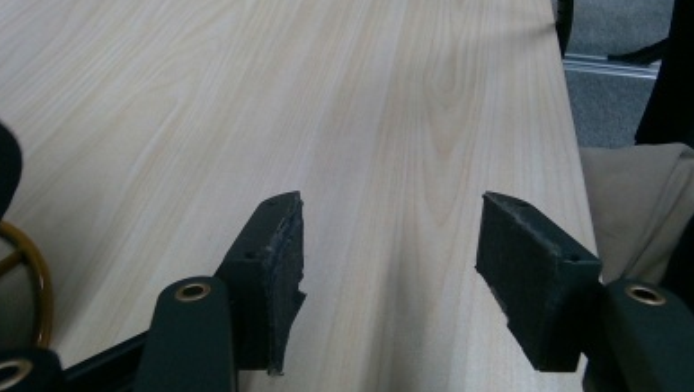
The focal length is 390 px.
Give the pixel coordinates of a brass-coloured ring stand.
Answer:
(27, 270)

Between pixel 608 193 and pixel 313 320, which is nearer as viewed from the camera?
pixel 313 320

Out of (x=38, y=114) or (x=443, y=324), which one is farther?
(x=38, y=114)

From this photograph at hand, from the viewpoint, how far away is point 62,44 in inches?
11.30

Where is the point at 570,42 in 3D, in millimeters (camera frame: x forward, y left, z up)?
(1311, -769, 528)

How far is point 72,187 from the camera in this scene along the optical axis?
206 millimetres

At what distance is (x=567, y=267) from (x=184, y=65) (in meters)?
0.264

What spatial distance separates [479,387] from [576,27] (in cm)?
158.8

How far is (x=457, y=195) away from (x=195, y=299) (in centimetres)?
14.7

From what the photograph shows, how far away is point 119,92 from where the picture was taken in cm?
25.0

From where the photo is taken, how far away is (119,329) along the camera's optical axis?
0.160 m

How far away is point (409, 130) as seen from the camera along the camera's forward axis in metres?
0.217

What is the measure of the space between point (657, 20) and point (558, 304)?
180.4cm

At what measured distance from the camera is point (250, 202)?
19.3 cm

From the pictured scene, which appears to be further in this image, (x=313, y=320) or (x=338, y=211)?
(x=338, y=211)

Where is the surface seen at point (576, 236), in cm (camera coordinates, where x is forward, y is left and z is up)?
(17.3, -10.4, -1.8)

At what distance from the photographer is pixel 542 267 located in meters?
0.074

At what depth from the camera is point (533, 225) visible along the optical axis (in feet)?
0.267
